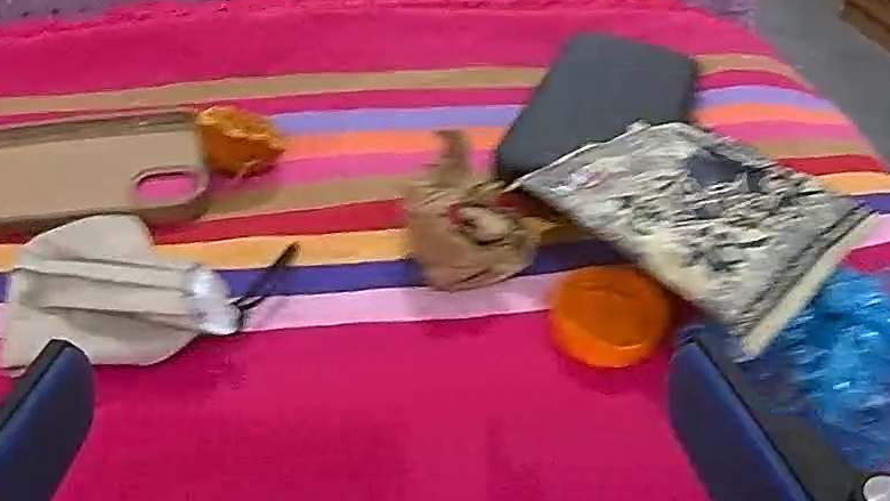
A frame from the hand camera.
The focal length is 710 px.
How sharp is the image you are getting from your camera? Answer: It is rather blurry, with soft edges on most of the objects.
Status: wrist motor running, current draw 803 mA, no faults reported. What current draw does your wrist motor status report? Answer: 803 mA
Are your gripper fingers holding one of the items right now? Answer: No, they're empty.
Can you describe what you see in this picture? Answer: A brightly striped, mostly pink cloth is spread out with assorted items on it, including a tan phone case, a crumpled brown piece, a round orange lid-like object, a dark grey case, a patterned flat item and some shiny blue material, with my gripper's fingers at the lower edges.
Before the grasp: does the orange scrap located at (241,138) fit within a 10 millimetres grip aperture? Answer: No
